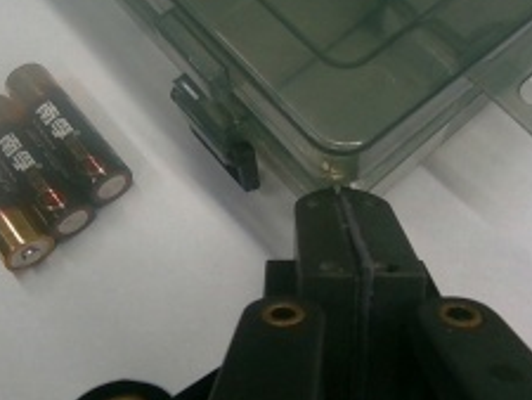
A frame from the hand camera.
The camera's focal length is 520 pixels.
- how far away is the box from the camera in this shot
- ~11.5 centimetres
- how far away is the black battery at (8,221) from the camera in this shot
- ~13.9 centimetres
- how far away is the copper-topped battery at (69,133) from the camera in this shot
- ~14.5 centimetres
- open gripper how much for the copper-topped battery at (69,133)?
- ~1.2 centimetres
